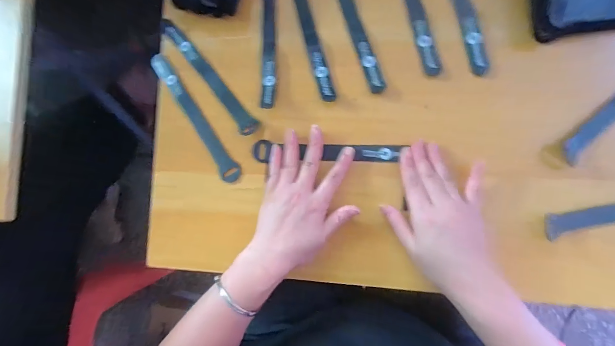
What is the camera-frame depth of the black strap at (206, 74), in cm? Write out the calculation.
Opposite edges: (161, 22), (253, 132)
Physical size across the line of sight: about 17.9 cm
Apparent size = sqrt((253 - 161)^2 + (132 - 22)^2) = 143 px
Focal length: about 290 px
Distance = focal length * physical size / apparent size = 290 * 17.9 / 143 = 36.3 cm
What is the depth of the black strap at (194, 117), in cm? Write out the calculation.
Opposite edges: (157, 54), (235, 181)
Physical size across the line of sight: about 18.6 cm
Apparent size = sqrt((235 - 157)^2 + (181 - 54)^2) = 149 px
Distance = focal length * physical size / apparent size = 290 * 18.6 / 149 = 36.2 cm
